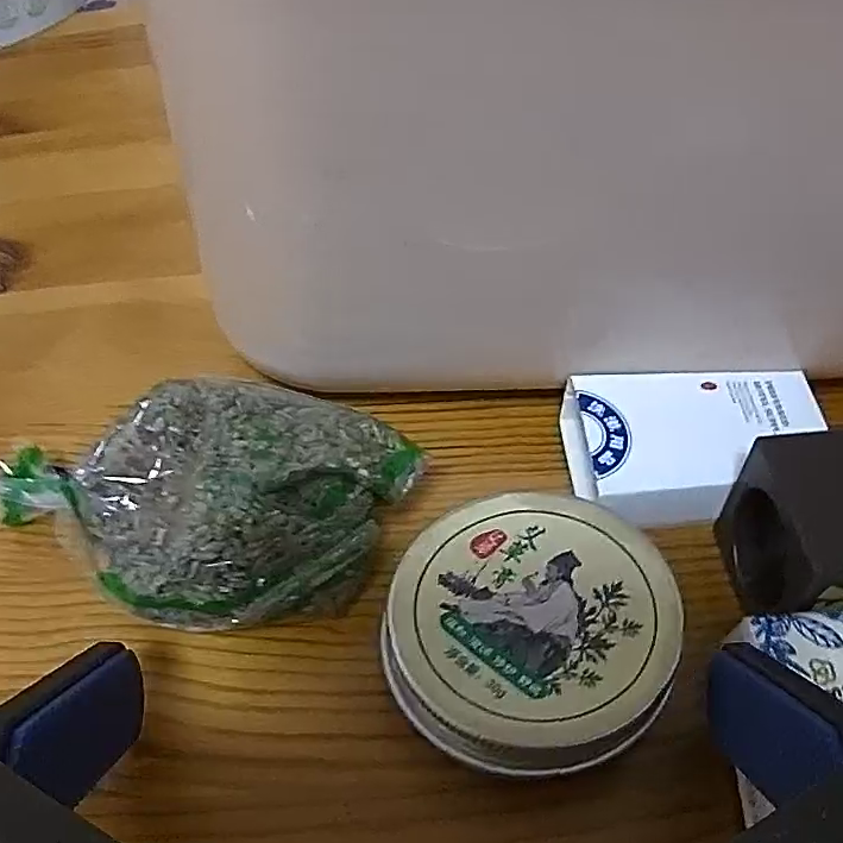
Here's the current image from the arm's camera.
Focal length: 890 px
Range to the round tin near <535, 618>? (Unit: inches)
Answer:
5.8 in
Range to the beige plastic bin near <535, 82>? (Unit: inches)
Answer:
5.2 in
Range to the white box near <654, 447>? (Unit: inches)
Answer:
7.1 in
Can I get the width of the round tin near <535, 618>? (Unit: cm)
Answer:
5.1 cm
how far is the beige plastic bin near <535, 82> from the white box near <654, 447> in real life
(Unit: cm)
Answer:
8.1 cm
